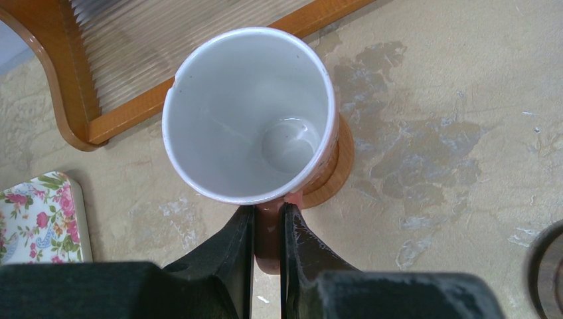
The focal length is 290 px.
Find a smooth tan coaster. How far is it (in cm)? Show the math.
Pixel: (327, 185)
Endpoints: (315, 206), (351, 131)
Apparent size = sqrt((351 - 315)^2 + (206 - 131)^2) = 83 px
True size: about 6.3 cm
Depth = focal length * true size / apparent size = 290 * 6.3 / 83 = 22.0 cm
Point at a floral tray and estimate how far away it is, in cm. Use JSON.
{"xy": [44, 227], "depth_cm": 27.7}
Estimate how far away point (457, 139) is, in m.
0.203
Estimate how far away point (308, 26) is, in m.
0.219
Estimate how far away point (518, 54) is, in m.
0.201
